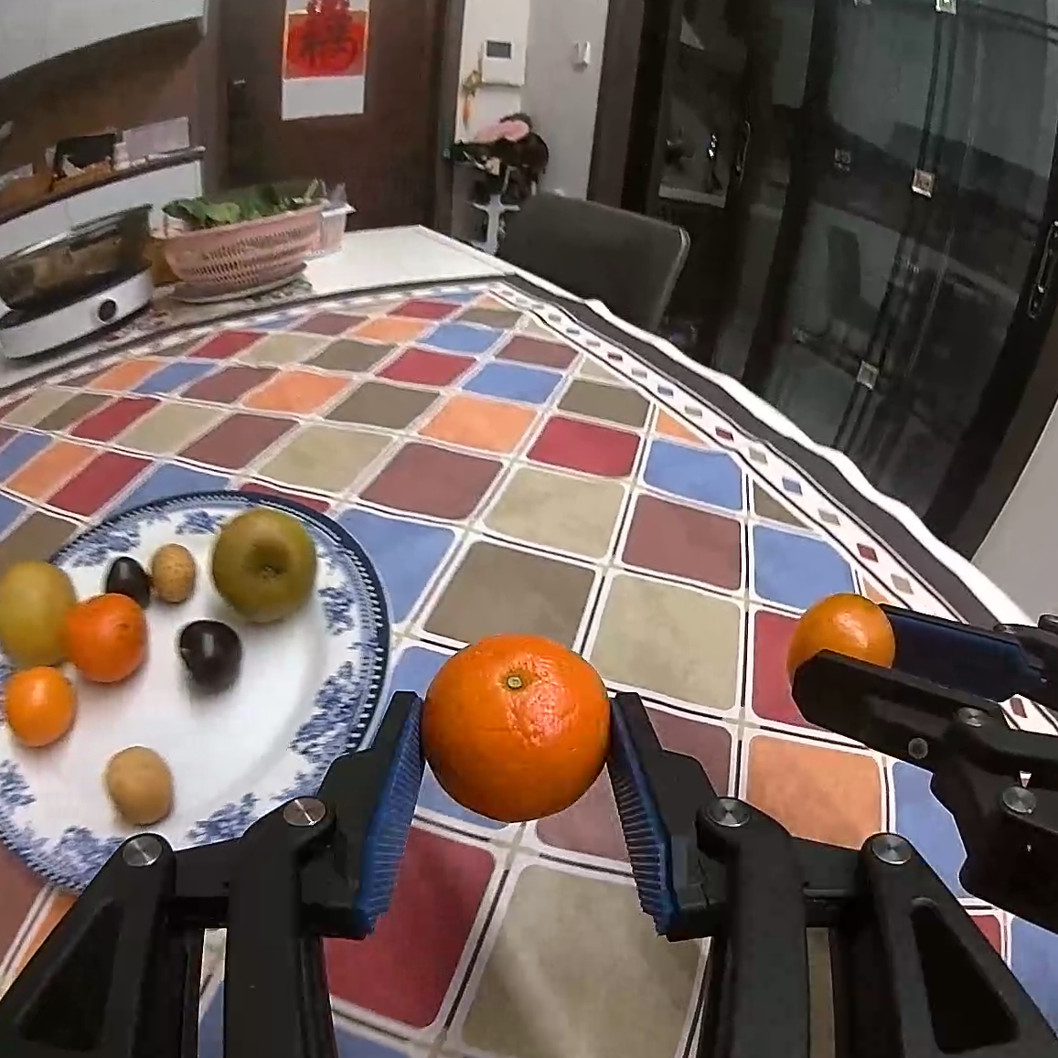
the way the smaller orange at 838,635 has to move sideways to be horizontally centred in the shot: left.
Toward the white cooker, the large round orange at 517,726 must move in the image in this vertical direction: up.
For the smaller orange at 838,635 to get to the green-brown apple, it must be dragged across the image to the left.
With respect to the green-brown apple, the yellow-green round fruit at 32,612 is positioned to the left in the frame.
In the photo, the green-brown apple appears, relative to the large round orange at 517,726, more to the left.
